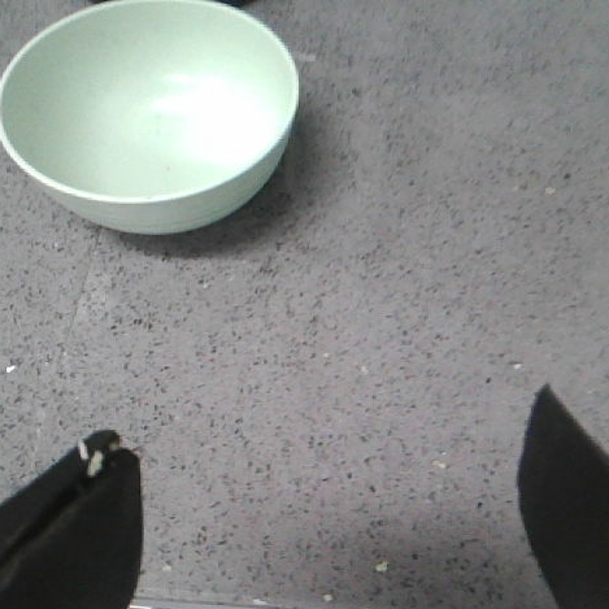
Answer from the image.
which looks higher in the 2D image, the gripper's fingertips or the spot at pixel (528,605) the gripper's fingertips
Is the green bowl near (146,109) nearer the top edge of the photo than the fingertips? yes
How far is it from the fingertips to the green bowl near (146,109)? about 28.3 centimetres
